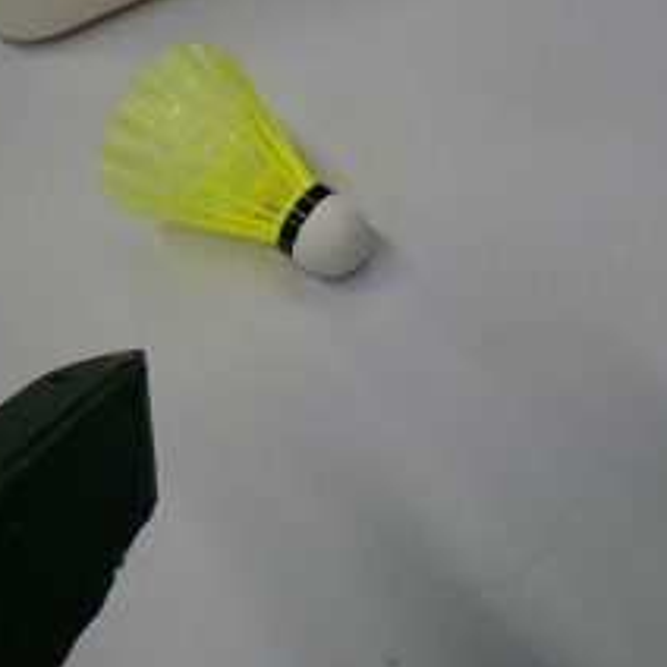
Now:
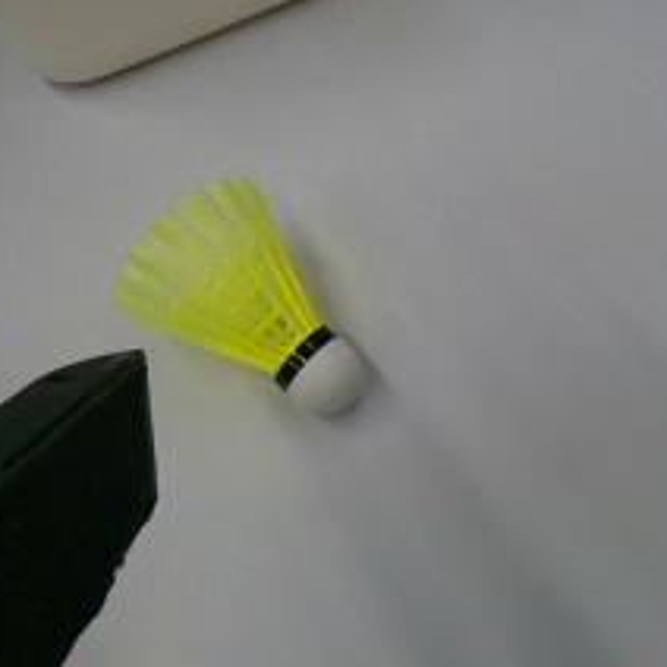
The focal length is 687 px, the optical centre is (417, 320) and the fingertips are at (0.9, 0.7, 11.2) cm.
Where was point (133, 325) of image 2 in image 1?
[123, 211]
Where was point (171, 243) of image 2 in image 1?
[155, 99]
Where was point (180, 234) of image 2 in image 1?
[164, 89]
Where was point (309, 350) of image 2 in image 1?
[309, 204]
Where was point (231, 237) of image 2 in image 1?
[217, 93]
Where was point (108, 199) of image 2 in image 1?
[81, 131]
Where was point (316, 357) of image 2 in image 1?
[316, 211]
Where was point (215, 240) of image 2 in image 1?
[201, 95]
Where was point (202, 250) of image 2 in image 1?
[189, 105]
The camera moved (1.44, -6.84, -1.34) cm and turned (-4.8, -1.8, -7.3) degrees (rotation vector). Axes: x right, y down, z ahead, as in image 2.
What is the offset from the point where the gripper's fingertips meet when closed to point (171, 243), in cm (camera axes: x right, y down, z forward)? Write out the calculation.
In image 1: (155, 99)
Lens distortion: small
With the camera's turn undone = (155, 99) rotated by (4.8, 1.8, 7.3) degrees = (206, 5)
Disparity in y = 5 - 243 = -238 px
Pixels from centre = 5 - 320 = -315 px
Depth = (focal length * move down - pixels from centre * move ahead) / disparity = (687 * (-6.84) - (-315) * (-1.34)) / (-238) = (-4699.08 - 422.1) / (-238) = -5121.18 / (-238) = 21.5 cm
Right of the camera = (x - centre x) * depth / focal length = (171 - 417) * 21.5 / 687 = -7.7 cm
Down from the camera = (y - centre y) * depth / focal length = (243 - 320) * 21.5 / 687 = -2.4 cm
Offset = (right, down, depth) - fingertips = (-7.7, -2.4, 21.5) - (0.9, 0.7, 11.2) = (-8.6, -3.1, 10.3) cm
Between the fingers? no
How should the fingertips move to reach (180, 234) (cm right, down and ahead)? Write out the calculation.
In image 1: (164, 89)
Lens distortion: small
With the camera's turn undone = (164, 89) rotated by (4.8, 1.8, 7.3) degrees = (216, -4)
Disparity in y = -4 - 234 = -238 px
Pixels from centre = -4 - 320 = -324 px
Depth = (focal length * move down - pixels from centre * move ahead) / disparity = (687 * (-6.84) - (-324) * (-1.34)) / (-238) = (-4699.08 - 434.16) / (-238) = -5133.24 / (-238) = 21.6 cm
Right of the camera = (x - centre x) * depth / focal length = (180 - 417) * 21.6 / 687 = -7.5 cm
Down from the camera = (y - centre y) * depth / focal length = (234 - 320) * 21.6 / 687 = -2.7 cm
Offset = (right, down, depth) - fingertips = (-7.5, -2.7, 21.6) - (0.9, 0.7, 11.2) = (-8.4, -3.4, 10.4) cm
Between the fingers? no
